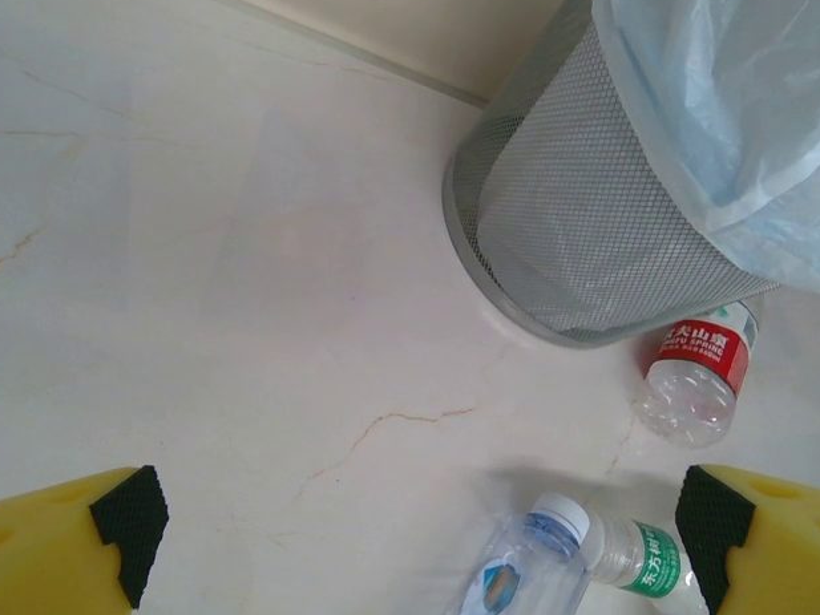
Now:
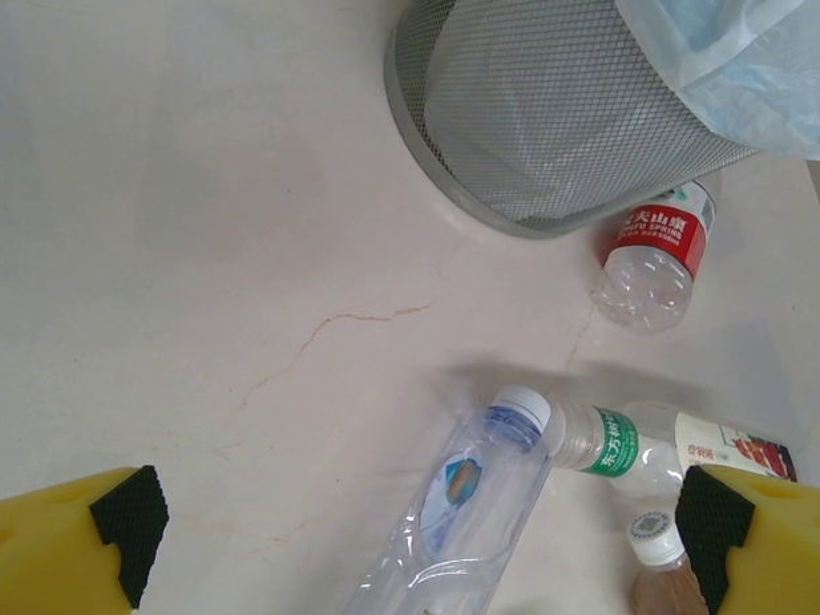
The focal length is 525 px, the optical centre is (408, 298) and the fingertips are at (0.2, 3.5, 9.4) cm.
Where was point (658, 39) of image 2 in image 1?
[685, 193]
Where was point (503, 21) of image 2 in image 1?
[550, 164]
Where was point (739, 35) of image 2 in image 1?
[756, 196]
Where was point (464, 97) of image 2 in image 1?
[514, 222]
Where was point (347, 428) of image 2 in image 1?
[392, 524]
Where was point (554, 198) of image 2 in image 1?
[596, 314]
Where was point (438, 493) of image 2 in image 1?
[476, 598]
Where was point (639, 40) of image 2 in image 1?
[669, 192]
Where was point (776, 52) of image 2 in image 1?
[791, 211]
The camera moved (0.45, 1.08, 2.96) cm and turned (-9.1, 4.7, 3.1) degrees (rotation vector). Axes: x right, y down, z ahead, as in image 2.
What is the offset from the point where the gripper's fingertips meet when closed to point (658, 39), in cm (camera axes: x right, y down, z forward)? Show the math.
In image 1: (685, 193)
Lens distortion: small
Without the rotation = (685, 193) rotated by (9.1, -4.7, -3.1) degrees = (635, 95)
Disparity in y = 95 - 39 = 56 px
Pixels from centre = 95 - 298 = -203 px
Depth = (focal length × move down - pixels from centre × move ahead) / disparity = (525 × 1.08 - (-203) × 2.96) / 56 = (567 - (-600.88)) / 56 = 1167.88 / 56 = 20.9 cm
Right of the camera ≈ 10.1 cm
Down from the camera ≈ -10.5 cm
Offset = (right, down, depth) - fingertips = (10.1, -10.5, 20.9) - (0.2, 3.5, 9.4) = (9.9, -14.0, 11.5) cm
Between the fingers? no
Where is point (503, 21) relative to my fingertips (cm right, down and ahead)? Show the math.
In image 1: (550, 164)
Lens distortion: small
Without the rotation = (550, 164) rotated by (9.1, -4.7, -3.1) degrees = (501, 67)
Disparity in y = 67 - 21 = 46 px
Pixels from centre = 67 - 298 = -231 px
Depth = (focal length × move down - pixels from centre × move ahead) / disparity = (525 × 1.08 - (-231) × 2.96) / 46 = (567 - (-683.76)) / 46 = 1250.76 / 46 = 27.2 cm
Right of the camera ≈ 4.9 cm
Down from the camera ≈ -14.5 cm
Offset = (right, down, depth) - fingertips = (4.9, -14.5, 27.2) - (0.2, 3.5, 9.4) = (4.7, -18.0, 17.8) cm
Between the fingers? no
